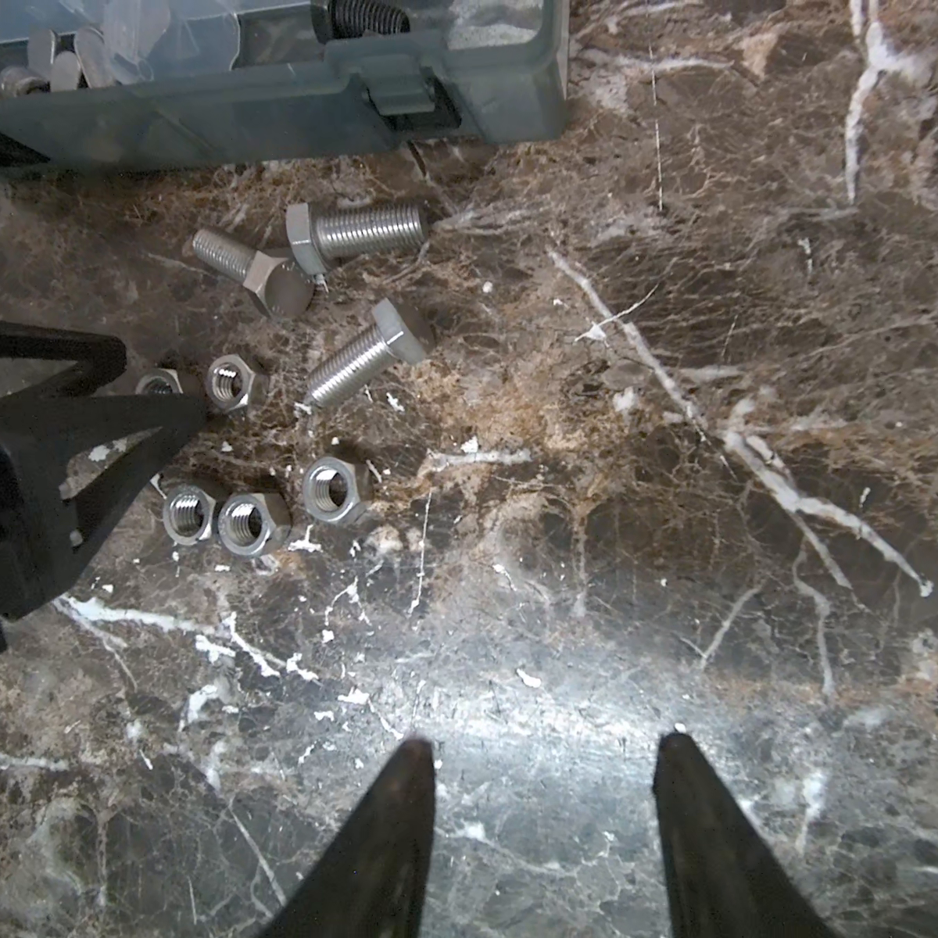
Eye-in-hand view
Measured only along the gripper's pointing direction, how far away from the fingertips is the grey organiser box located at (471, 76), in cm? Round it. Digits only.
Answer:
13
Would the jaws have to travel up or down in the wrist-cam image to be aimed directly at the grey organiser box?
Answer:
up
